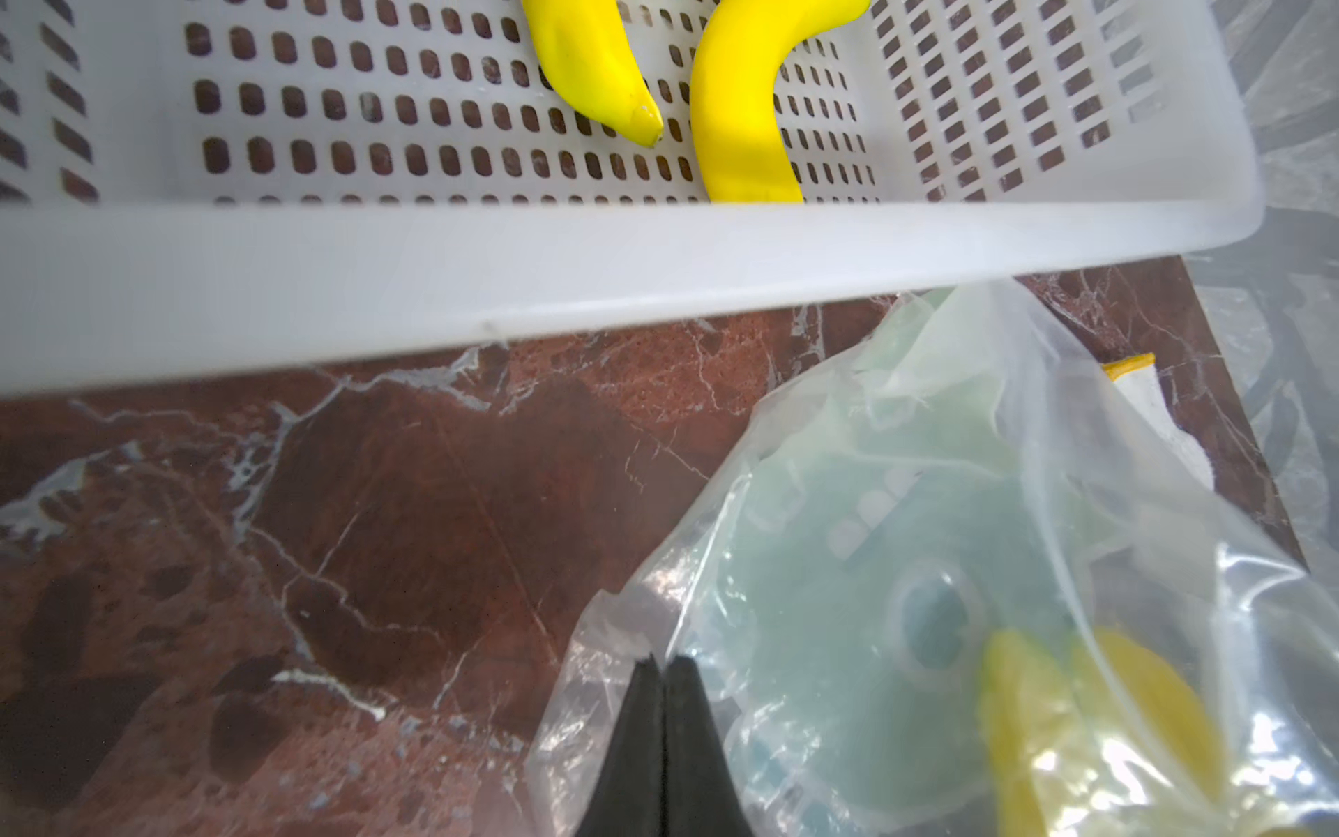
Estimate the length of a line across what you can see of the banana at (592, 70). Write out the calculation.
Actual span ≈ 2.8 cm
Opposite edges: (553, 86), (633, 55)
Span in the image = √((633 − 553)² + (86 − 55)²) = 86 px
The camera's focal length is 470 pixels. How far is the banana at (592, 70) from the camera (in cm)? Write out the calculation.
Distance from the camera = focal length × actual span / span in the image = 470 × 2.8 / 86 = 15.3 cm
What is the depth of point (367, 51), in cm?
14.2
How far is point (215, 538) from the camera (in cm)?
11.5
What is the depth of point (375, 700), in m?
0.121
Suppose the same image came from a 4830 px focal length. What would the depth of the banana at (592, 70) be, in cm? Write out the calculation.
Distance from the camera = focal length × actual span / span in the image = 4830 × 2.8 / 86 = 157.3 cm
